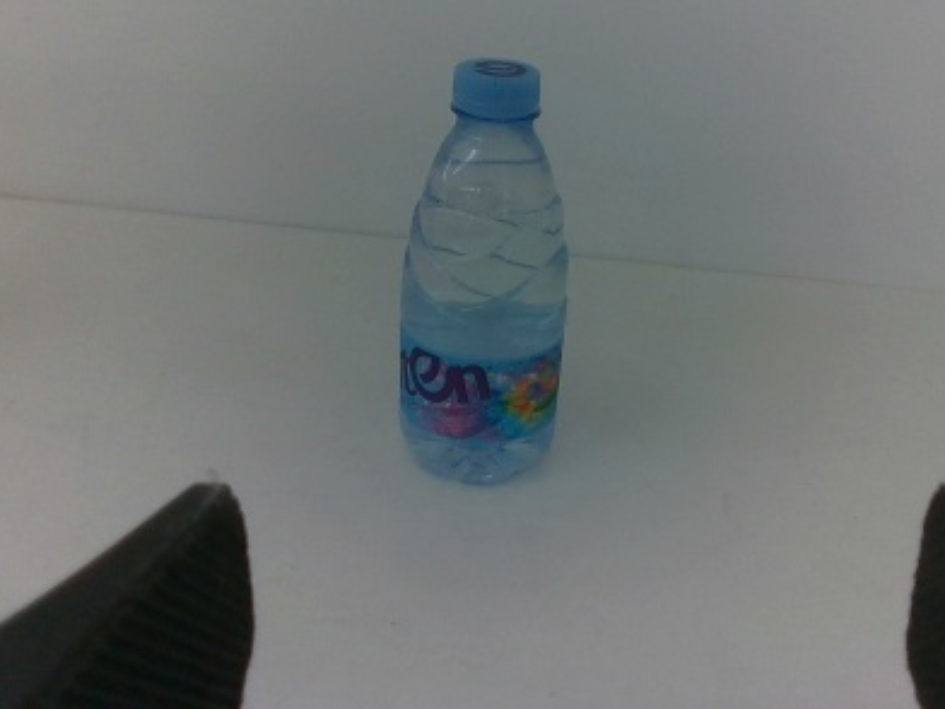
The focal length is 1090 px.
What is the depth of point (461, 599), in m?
0.388
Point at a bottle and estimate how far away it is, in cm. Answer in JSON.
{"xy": [485, 266], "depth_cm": 40.0}
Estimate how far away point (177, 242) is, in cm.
63.5
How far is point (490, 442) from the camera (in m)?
0.424
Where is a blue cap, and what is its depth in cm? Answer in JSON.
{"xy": [495, 85], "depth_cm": 38.0}
